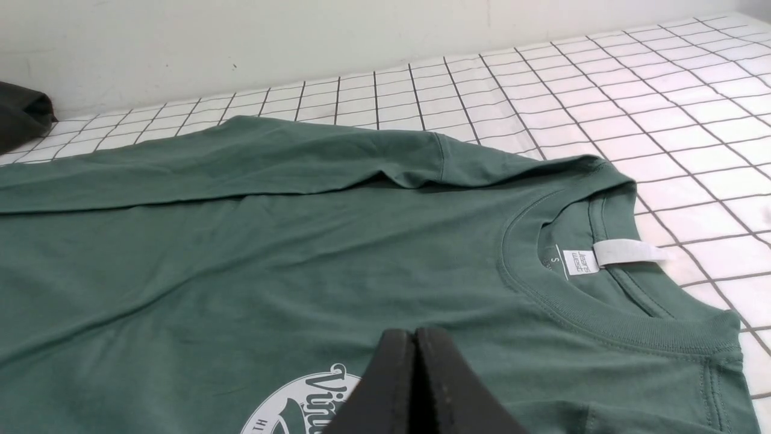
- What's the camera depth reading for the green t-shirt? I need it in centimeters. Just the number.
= 39.4
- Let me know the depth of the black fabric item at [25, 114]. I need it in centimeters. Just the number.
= 68.7
